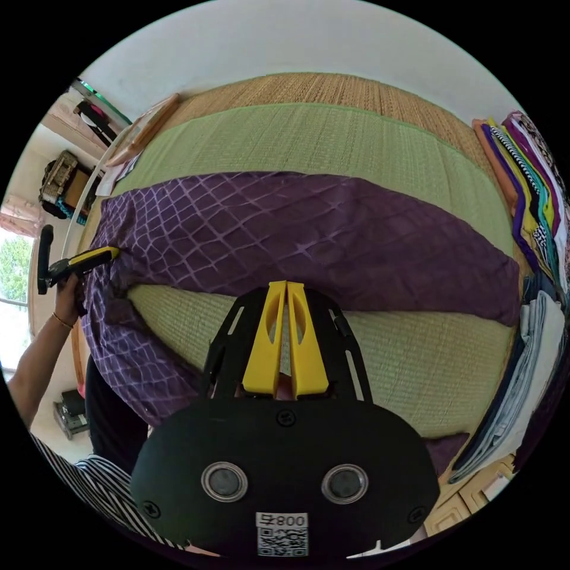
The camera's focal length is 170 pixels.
How much distance separates the camera from the spot at pixel <167, 351>? I need it in cm. Roughly is fine. Write numbers in words. twenty-one centimetres
Distance from the spot at pixel <423, 345> to the spot at pixel <167, 351>? I need it in cm. Roughly is fine. Write numbers in words. thirty-five centimetres
Distance from the spot at pixel <402, 306> to the spot at pixel <378, 187>? I need it in cm. Roughly is fine. Write numbers in words. sixteen centimetres
Tell me the distance between the camera and the spot at pixel <207, 312>. I need it in cm. Roughly is fine. Write numbers in words. twenty centimetres
Looking at this photo, is the spot at pixel <378, 187> or the spot at pixel <423, 345> farther from where the picture was taken? the spot at pixel <378, 187>
Please report the distance between the lens and the spot at pixel <402, 306>. I need it in cm. Roughly is fine. Write numbers in words. sixteen centimetres
